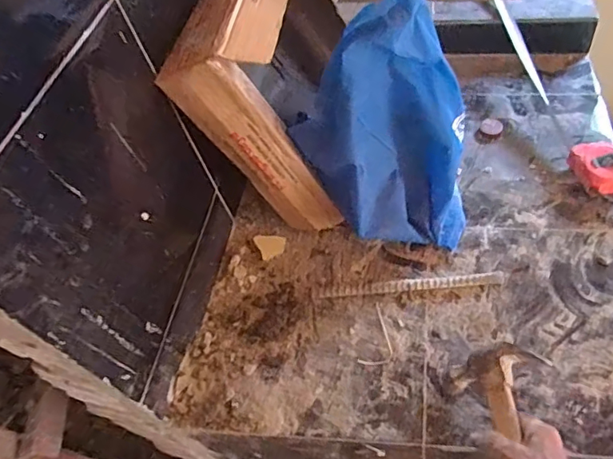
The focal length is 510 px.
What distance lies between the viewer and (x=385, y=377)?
62.4cm

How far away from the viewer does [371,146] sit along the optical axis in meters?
0.65

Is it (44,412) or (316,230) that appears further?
(44,412)

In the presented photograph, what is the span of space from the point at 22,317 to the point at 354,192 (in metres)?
0.37

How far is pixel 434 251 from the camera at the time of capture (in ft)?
2.32

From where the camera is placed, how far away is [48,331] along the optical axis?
0.46 meters

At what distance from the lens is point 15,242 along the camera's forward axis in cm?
42.5

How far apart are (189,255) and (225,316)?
0.10 metres

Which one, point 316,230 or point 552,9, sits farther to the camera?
point 552,9

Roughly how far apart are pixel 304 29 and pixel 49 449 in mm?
927

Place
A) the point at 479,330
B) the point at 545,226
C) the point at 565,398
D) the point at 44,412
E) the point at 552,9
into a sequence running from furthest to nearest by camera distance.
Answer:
the point at 44,412 → the point at 552,9 → the point at 545,226 → the point at 479,330 → the point at 565,398

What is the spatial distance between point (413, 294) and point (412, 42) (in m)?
0.33

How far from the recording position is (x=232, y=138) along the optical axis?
2.083ft

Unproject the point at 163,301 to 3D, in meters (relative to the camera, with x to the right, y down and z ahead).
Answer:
(-0.161, 0.082, 0.628)

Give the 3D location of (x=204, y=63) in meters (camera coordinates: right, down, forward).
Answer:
(-0.106, -0.179, 0.559)

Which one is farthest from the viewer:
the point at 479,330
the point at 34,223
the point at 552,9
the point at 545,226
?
the point at 552,9

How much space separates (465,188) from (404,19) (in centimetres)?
30.0

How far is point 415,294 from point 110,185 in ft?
1.29

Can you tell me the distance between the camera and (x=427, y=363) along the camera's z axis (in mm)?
623

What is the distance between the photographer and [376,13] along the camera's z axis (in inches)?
22.35

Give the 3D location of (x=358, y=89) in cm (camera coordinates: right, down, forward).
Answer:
(6.5, -17.1, 61.0)

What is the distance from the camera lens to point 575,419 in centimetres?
55.4

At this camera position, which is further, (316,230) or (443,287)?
(316,230)
